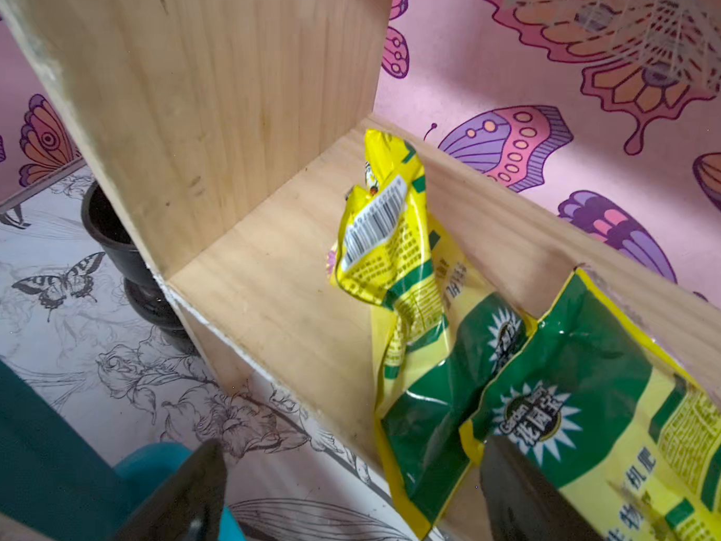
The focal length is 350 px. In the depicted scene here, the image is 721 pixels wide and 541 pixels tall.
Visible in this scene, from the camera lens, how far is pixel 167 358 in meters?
0.373

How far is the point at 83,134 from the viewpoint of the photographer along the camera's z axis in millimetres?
114

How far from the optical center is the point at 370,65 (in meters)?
0.240

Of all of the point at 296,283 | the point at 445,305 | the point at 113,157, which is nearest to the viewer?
the point at 113,157

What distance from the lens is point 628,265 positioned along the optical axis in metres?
0.234

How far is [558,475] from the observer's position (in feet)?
0.455

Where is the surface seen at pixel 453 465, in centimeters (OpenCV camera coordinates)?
(3.9, 7.7, 15.2)

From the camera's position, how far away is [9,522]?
0.443 feet

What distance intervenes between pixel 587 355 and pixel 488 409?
0.178 feet

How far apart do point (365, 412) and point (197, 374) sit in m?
0.271

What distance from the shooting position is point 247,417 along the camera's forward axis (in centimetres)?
35.5

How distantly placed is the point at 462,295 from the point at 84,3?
0.534 feet

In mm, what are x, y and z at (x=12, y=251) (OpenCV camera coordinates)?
(-411, -21, 410)

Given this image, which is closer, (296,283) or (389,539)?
(296,283)

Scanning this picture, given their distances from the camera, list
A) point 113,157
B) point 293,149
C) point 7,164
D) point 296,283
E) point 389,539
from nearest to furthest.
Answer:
point 113,157 → point 296,283 → point 293,149 → point 389,539 → point 7,164

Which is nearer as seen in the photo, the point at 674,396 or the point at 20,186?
the point at 674,396

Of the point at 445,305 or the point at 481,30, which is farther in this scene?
the point at 481,30

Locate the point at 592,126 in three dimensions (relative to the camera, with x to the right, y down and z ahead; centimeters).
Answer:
(22.0, -12.8, 33.3)

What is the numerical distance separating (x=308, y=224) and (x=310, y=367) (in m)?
0.083

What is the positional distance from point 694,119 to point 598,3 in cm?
12.2

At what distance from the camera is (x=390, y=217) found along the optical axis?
133 mm

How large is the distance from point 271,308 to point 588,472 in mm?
150

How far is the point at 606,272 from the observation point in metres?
0.228
